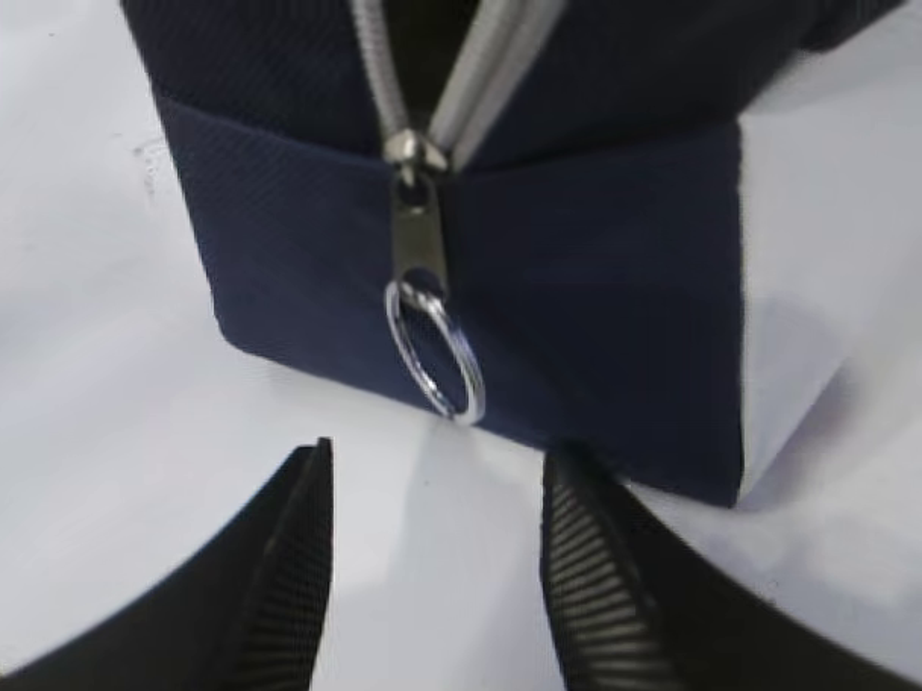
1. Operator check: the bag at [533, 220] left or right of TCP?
right
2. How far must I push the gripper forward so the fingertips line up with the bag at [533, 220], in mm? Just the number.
17
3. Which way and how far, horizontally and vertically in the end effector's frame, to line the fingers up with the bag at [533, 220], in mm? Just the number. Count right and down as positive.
17, -40
